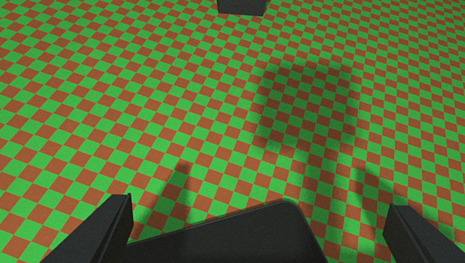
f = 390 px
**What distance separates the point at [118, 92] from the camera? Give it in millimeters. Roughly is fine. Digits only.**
255

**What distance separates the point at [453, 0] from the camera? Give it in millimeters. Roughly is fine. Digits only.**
413

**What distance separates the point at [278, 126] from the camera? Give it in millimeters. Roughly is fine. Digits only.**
258

